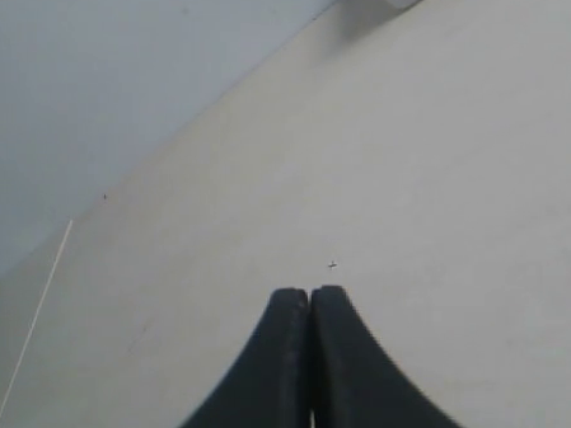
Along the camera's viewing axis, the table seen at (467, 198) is 436 mm out.
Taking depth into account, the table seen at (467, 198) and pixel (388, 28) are 263 mm apart.
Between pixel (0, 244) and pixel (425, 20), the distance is 889 mm.
